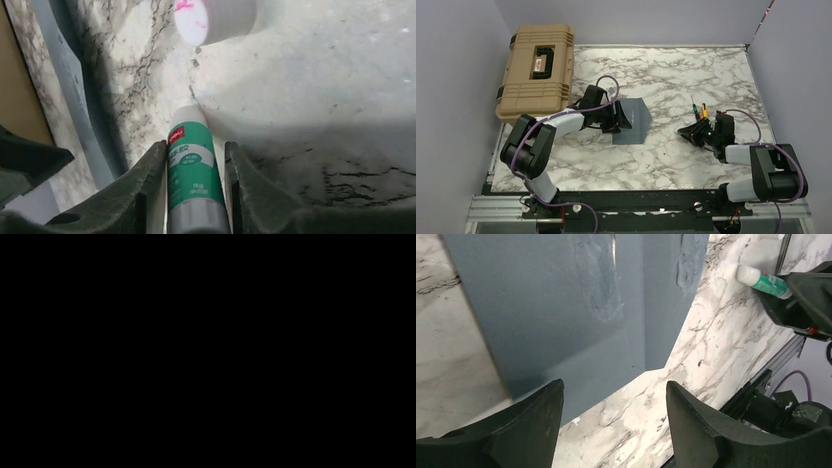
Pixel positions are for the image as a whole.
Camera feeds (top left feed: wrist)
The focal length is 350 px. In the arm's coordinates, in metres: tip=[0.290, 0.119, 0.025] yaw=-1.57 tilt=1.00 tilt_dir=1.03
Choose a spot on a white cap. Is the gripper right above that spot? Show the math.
White cap: at (216, 13)
Where the gripper would land: (226, 139)
Gap right in the picture ≈ 0.018 m (measured parallel to the ground, though from here the point appears left of the landing spot)
Gap up in the picture ≈ 0.059 m
Picture right, in the arm's axes = (cos(yaw), sin(yaw)) = (cos(-1.57), sin(-1.57)) = (0.001, -1.000)
Picture up, in the arm's axes = (-sin(yaw), cos(yaw)) = (1.000, 0.001)
Move = gap right * picture right + gap up * picture up = 0.018 * (0.001, -1.000) + 0.059 * (1.000, 0.001) = (0.059, -0.018) m
Goal = tip + move = (0.290, 0.119) + (0.059, -0.018) = (0.349, 0.101) m
Length of the move = sqrt(0.059^2 + (-0.018)^2) = 0.062 m
Lined up (within 0.02 m)? 0.062 >= 0.02, so no
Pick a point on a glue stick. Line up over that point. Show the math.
Glue stick: at (194, 195)
Where the gripper would land: (226, 139)
Gap right in the picture ≈ 0.032 m (measured parallel to the ground, though from here the point appears left of the landing spot)
Gap up in the picture ≈ 0.008 m (measured parallel to the ground, though from here the point appears below the landing spot)
Picture right, in the arm's axes = (cos(yaw), sin(yaw)) = (cos(-1.57), sin(-1.57)) = (0.001, -1.000)
Picture up, in the arm's axes = (-sin(yaw), cos(yaw)) = (1.000, 0.001)
Move = gap right * picture right + gap up * picture up = 0.032 * (0.001, -1.000) + 0.008 * (1.000, 0.001) = (0.008, -0.032) m
Goal = tip + move = (0.290, 0.119) + (0.008, -0.032) = (0.298, 0.087) m
Length of the move = sqrt(0.008^2 + (-0.032)^2) = 0.033 m
Already lined up (within 0.02 m)? 0.033 >= 0.02, so no
